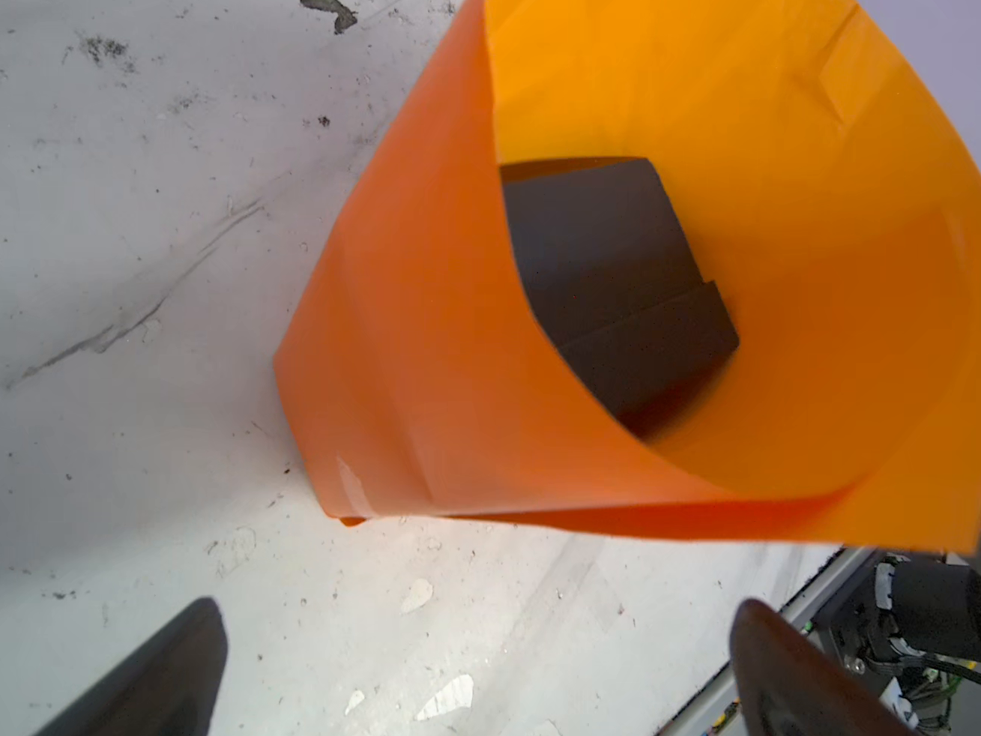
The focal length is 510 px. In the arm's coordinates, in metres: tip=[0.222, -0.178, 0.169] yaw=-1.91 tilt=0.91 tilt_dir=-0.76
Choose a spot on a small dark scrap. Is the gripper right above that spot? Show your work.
Small dark scrap: at (318, 0)
Spot straight below the gripper: (314, 579)
Error right in the picture ≈ -0.030 m
Error up in the picture ≈ 0.294 m
Picture right, in the arm's axes = (cos(yaw), sin(yaw)) = (cos(-1.91), sin(-1.91)) = (-0.333, -0.943)
Picture up, in the arm's axes = (-sin(yaw), cos(yaw)) = (0.943, -0.333)
Move = error right * picture right + error up * picture up = -0.030 * (-0.333, -0.943) + 0.294 * (0.943, -0.333) = (0.287, -0.070) m
Goal = tip + move = (0.222, -0.178) + (0.287, -0.070) = (0.509, -0.248) m
Length of the move = sqrt(0.287^2 + (-0.070)^2) = 0.295 m
Lined up (within 0.02 m)? 0.295 >= 0.02, so no
